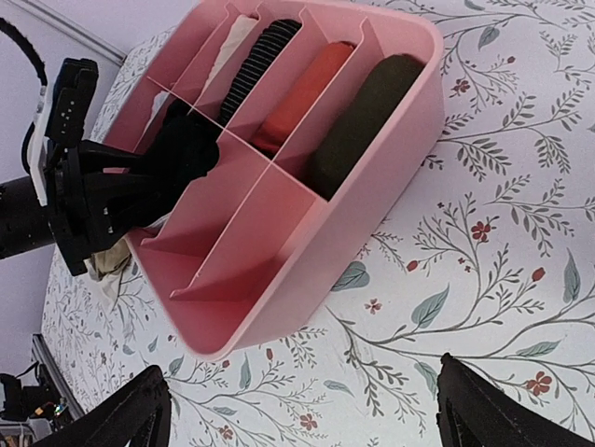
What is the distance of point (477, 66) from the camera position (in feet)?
0.662

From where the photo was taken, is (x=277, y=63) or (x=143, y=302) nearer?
(x=277, y=63)

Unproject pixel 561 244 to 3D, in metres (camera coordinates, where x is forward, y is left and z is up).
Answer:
(0.150, -0.164, -0.013)

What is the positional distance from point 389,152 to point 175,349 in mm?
275

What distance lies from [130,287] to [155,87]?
246mm

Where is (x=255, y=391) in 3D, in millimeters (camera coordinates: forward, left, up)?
(235, 34, -138)

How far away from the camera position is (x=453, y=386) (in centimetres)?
8.2

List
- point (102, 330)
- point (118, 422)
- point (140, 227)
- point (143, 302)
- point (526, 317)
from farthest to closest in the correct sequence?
point (102, 330), point (143, 302), point (140, 227), point (526, 317), point (118, 422)

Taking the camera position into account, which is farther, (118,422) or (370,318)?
(370,318)

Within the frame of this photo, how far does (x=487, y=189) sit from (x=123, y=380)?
1.438 feet

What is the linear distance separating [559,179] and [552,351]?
0.357ft

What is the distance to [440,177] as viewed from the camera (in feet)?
0.663

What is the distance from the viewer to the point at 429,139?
7.46 inches

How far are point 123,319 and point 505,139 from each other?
0.443m

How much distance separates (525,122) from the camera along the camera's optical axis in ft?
0.577

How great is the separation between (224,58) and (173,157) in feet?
0.375

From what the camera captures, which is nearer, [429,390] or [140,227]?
[429,390]

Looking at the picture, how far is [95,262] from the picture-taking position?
38.3 centimetres

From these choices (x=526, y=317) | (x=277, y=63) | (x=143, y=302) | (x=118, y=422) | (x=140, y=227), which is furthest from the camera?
(x=143, y=302)

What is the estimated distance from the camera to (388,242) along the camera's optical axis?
0.212 meters

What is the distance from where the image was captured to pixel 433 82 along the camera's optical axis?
0.142 meters

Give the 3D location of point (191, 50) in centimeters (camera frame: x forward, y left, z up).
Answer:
(31.9, 12.3, 20.0)

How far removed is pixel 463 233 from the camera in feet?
0.611
